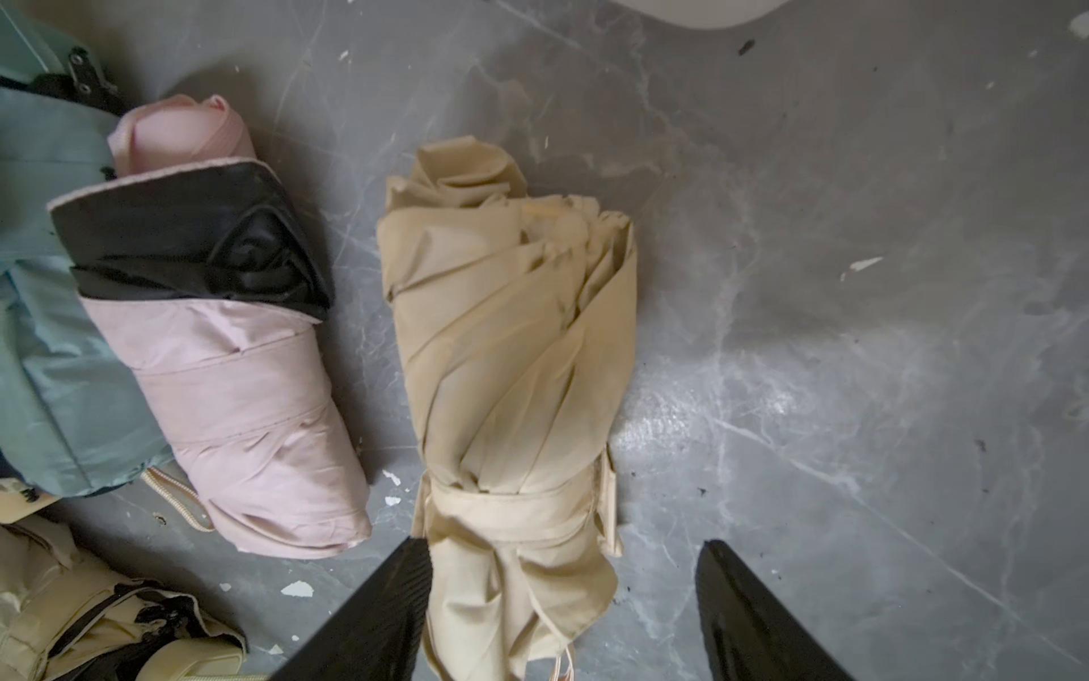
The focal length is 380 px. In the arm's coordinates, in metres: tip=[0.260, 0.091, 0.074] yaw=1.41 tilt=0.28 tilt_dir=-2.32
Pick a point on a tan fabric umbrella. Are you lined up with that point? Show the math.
Tan fabric umbrella: pixel (508, 273)
Where the gripper would land: (573, 496)
Error right in the picture ≈ -0.018 m
Error up in the picture ≈ 0.062 m
Picture right, in the arm's axes = (cos(yaw), sin(yaw)) = (cos(1.41), sin(1.41)) = (0.160, 0.987)
Picture up, in the arm's axes = (-sin(yaw), cos(yaw)) = (-0.987, 0.160)
Move = error right × picture right + error up × picture up = -0.018 × (0.160, 0.987) + 0.062 × (-0.987, 0.160) = (-0.064, -0.008) m
New position = tip + move = (0.260, 0.091) + (-0.064, -0.008) = (0.196, 0.083) m
Distance to move = √((-0.064)² + (-0.008)²) = 0.064 m
Lined up (within 0.02 m)? 0.064 ≥ 0.02, so no
